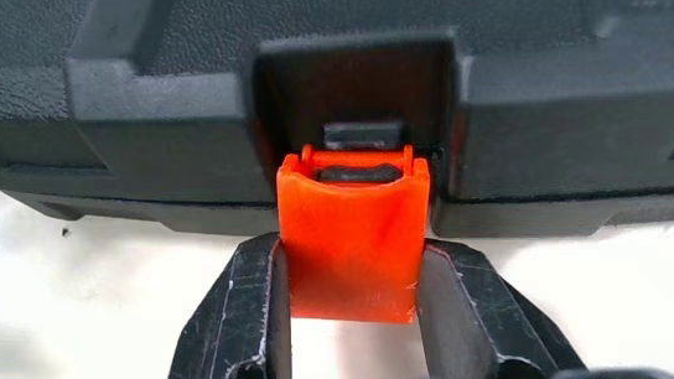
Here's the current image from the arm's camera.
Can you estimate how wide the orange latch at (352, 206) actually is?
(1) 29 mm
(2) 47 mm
1
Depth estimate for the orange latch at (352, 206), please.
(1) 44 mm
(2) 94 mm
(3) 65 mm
2
